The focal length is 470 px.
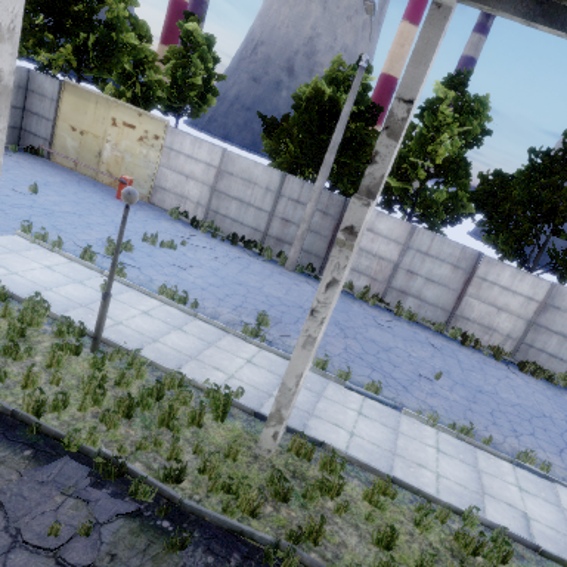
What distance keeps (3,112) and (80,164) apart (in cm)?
1377

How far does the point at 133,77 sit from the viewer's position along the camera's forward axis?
32.5 m

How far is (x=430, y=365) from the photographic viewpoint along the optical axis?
619 inches

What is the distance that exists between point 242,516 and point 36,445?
322cm

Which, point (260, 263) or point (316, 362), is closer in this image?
point (316, 362)

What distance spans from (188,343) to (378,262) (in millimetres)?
11412

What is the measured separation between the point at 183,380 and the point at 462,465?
654cm

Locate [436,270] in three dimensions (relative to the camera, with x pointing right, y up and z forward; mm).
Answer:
(6607, 478, 19940)

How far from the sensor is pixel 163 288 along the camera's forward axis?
13728 millimetres

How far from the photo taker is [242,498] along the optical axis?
6978 mm

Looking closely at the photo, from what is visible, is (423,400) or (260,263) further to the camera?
(260,263)

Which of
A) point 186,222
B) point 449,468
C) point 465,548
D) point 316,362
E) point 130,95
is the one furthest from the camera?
point 130,95

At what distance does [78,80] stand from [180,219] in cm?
1233

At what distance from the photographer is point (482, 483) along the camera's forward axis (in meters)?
9.80

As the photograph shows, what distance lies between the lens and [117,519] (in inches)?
247

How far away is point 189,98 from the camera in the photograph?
36.6 metres

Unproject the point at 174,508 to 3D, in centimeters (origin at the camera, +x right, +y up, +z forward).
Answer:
(-155, -327, 673)

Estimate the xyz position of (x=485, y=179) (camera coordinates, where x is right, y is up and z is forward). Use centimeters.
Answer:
(890, 450, 2052)

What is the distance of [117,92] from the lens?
32.6 meters

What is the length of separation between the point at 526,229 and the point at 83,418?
1864 cm

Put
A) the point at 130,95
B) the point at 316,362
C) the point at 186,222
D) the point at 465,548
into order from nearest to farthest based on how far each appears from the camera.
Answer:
the point at 465,548 < the point at 316,362 < the point at 186,222 < the point at 130,95

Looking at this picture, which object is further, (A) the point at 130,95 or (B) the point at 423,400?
(A) the point at 130,95

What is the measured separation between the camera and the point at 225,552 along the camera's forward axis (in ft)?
20.6
